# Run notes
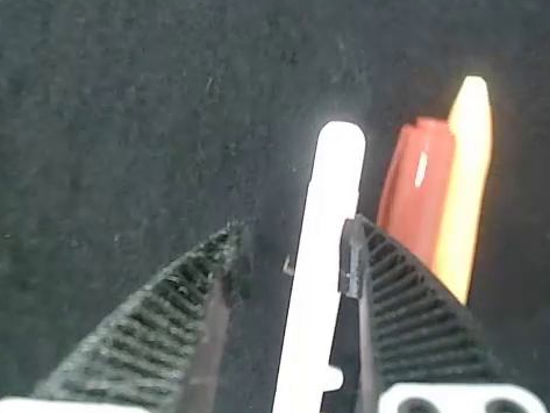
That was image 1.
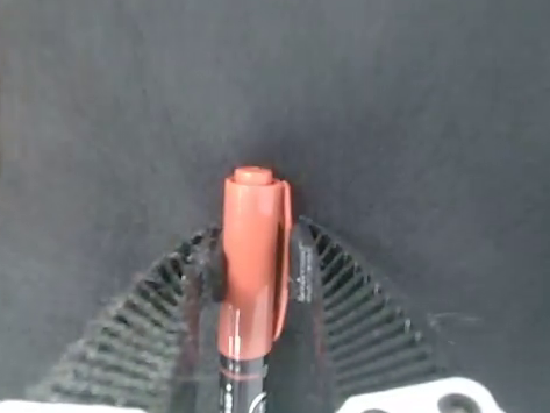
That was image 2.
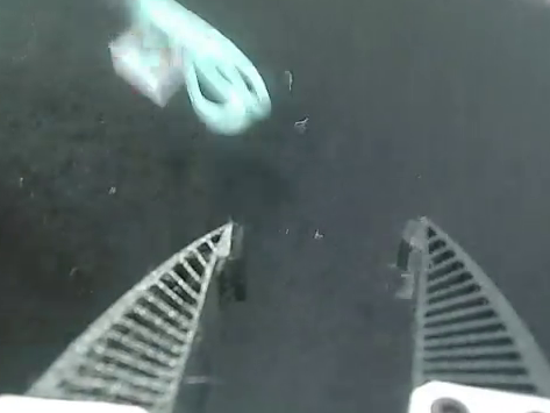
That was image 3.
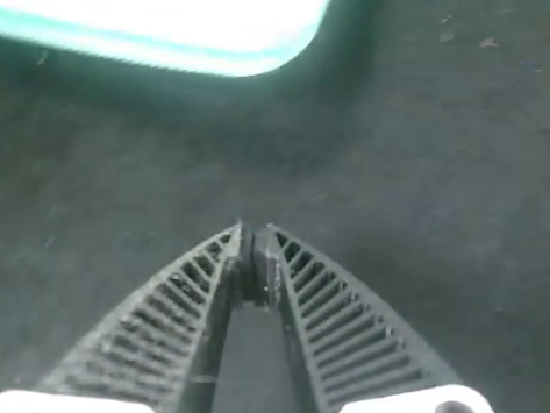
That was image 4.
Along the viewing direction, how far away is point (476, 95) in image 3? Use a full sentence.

The camera sees point (476, 95) in image 3 at a depth of 344 millimetres.

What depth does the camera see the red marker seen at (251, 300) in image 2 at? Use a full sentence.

The red marker seen at (251, 300) in image 2 has a depth from the camera of 121 millimetres.

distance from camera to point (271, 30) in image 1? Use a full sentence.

Point (271, 30) in image 1 is at a depth of 124 millimetres.

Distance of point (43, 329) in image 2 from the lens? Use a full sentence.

From the lens, point (43, 329) in image 2 is about 135 millimetres away.

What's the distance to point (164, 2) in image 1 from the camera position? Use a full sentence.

The camera sees point (164, 2) in image 1 at a depth of 122 millimetres.

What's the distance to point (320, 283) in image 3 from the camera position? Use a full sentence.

Point (320, 283) in image 3 appears at a camera distance of 269 millimetres.

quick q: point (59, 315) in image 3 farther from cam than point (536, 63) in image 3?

No.

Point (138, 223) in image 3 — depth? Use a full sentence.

The range from the camera to point (138, 223) in image 3 is 269 millimetres.

